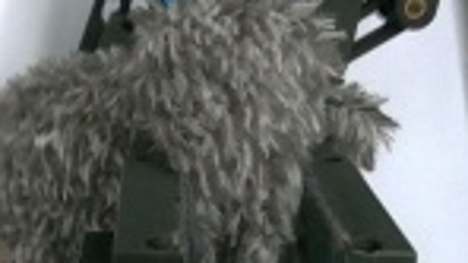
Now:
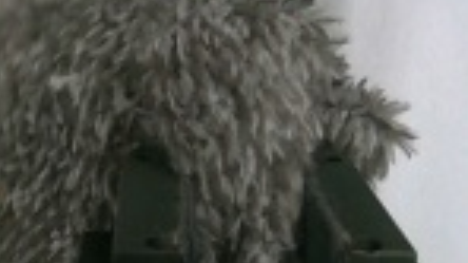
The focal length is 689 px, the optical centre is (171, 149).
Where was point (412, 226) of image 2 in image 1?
out of view
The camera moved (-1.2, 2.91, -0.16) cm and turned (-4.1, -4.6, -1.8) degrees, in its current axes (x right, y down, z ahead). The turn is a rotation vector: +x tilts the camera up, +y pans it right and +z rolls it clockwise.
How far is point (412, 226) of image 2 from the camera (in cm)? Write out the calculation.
Match in image 1: out of view, so can't triangulate
Estimated depth ≈ 19.2 cm
